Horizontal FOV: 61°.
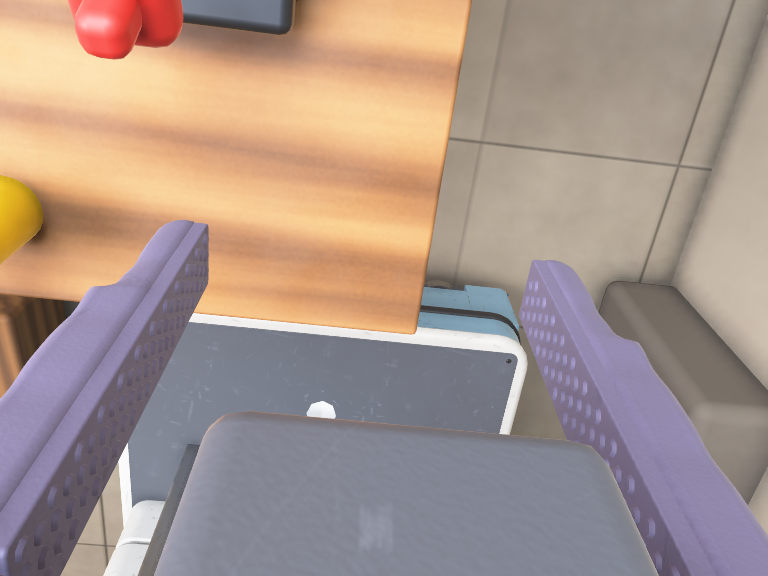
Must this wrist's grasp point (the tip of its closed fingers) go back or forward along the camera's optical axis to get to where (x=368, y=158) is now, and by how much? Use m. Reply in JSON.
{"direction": "forward", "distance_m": 0.085}

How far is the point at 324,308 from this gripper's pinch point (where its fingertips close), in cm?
11.8

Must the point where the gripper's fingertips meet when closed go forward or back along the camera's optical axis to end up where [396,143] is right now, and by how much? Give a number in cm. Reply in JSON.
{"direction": "forward", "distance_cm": 8.2}

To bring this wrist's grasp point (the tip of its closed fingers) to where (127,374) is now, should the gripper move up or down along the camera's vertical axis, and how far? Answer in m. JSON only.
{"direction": "down", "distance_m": 0.019}

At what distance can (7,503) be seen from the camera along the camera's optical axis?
7.9 cm

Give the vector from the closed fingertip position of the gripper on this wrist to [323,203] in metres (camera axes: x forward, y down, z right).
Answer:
(0.093, -0.029, -0.020)

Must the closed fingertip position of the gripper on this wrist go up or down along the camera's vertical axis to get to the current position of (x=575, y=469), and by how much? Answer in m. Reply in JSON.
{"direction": "down", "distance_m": 0.018}

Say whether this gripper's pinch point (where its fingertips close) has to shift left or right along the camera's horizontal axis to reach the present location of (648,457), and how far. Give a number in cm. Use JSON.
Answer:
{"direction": "right", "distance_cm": 4.5}

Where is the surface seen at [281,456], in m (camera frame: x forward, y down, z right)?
(0.046, 0.012, -0.007)

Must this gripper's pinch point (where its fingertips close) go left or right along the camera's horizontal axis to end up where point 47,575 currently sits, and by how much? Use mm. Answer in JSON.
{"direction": "left", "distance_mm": 40}

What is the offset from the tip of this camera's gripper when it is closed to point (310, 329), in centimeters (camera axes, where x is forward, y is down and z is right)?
(68.1, 5.8, -9.1)

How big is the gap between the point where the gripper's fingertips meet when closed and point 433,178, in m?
0.100

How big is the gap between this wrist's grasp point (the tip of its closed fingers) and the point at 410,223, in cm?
10.1

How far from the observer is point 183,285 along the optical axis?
5.53 inches

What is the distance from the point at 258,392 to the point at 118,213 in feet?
2.151

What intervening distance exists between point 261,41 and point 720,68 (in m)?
0.885

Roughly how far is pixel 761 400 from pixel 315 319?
0.704 metres

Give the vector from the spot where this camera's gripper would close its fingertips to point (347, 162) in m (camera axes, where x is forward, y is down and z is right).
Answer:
(0.086, -0.044, -0.010)

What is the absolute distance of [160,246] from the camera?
0.146m

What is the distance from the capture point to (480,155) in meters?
0.972
